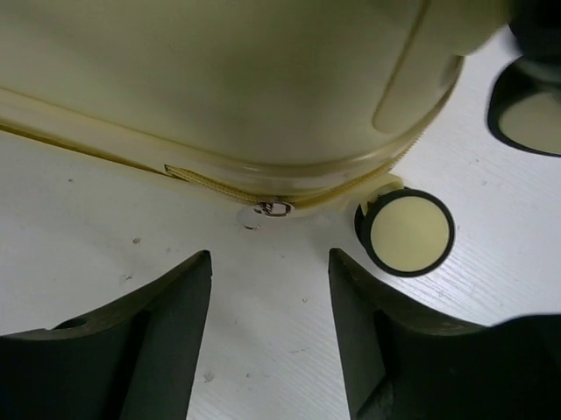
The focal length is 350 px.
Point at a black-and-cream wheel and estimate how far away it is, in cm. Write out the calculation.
Position in the image: (406, 232)
Opposite edges: (368, 254), (448, 209)
Apparent span = sqrt((448 - 368)**2 + (254 - 209)**2) = 92 px
Real span ~ 5.8 cm
Distance = focal length * real span / apparent span = 350 * 5.8 / 92 = 22.1 cm
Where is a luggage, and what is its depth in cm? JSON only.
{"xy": [219, 79], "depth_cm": 9.2}
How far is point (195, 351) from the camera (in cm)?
12.1
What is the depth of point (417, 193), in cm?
21.4
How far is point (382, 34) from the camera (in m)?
0.075
